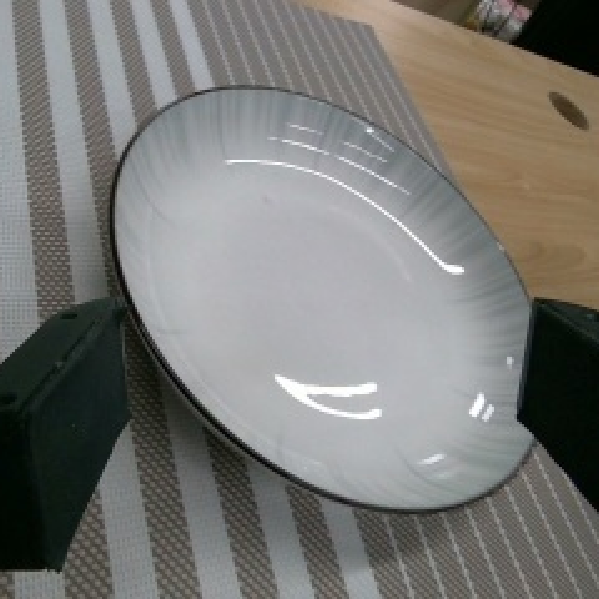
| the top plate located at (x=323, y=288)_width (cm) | 16.9 |
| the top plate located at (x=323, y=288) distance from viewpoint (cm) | 22.6 |
